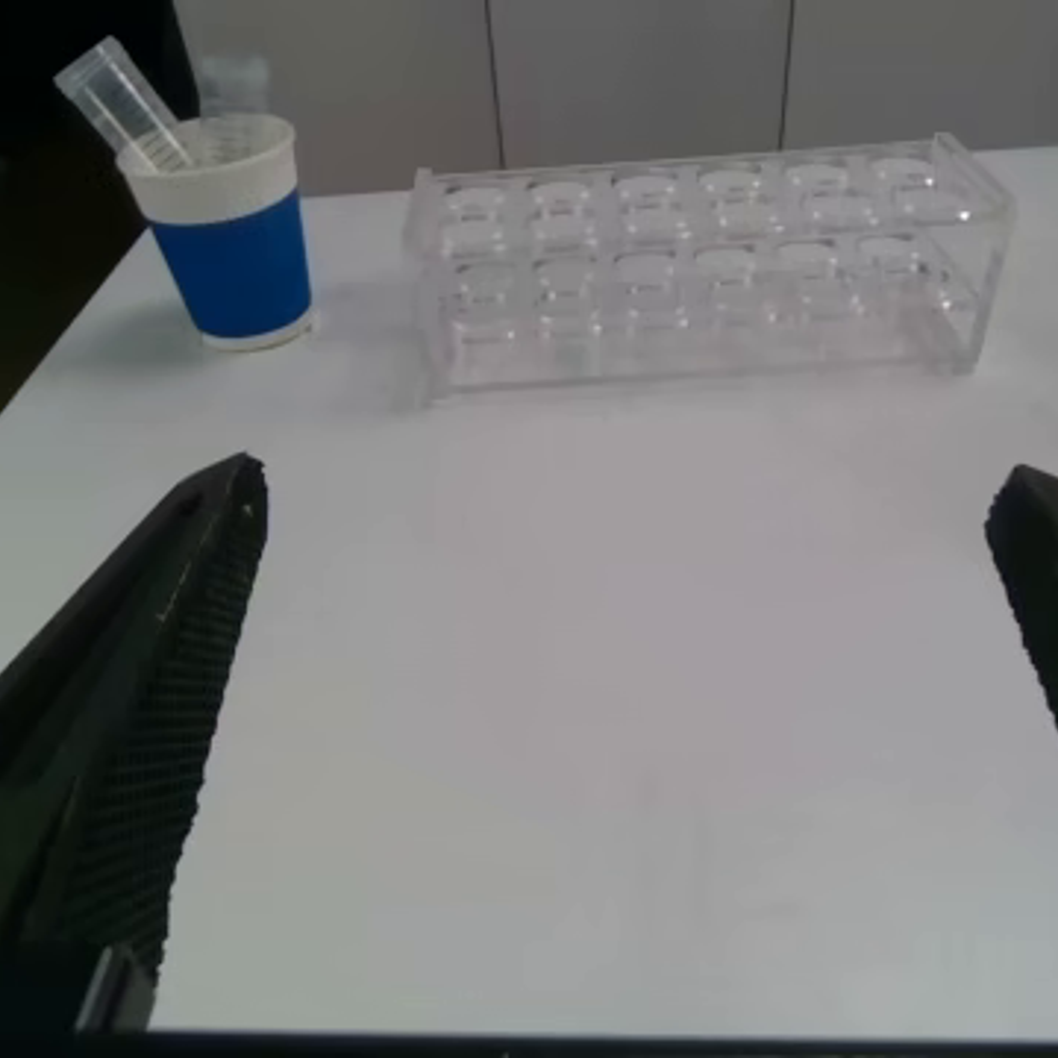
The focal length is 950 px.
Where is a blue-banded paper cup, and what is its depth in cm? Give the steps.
Pixel: (218, 210)
Opposite edges: (210, 166), (253, 349)
Size in the image = sqrt((253 - 210)**2 + (349 - 166)**2) = 188 px
Physical size ~ 8.8 cm
Distance from the camera = focal length * physical size / size in the image = 950 * 8.8 / 188 = 44.5 cm
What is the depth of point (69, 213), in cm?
263.2
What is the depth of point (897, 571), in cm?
31.6
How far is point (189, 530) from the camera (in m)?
0.099
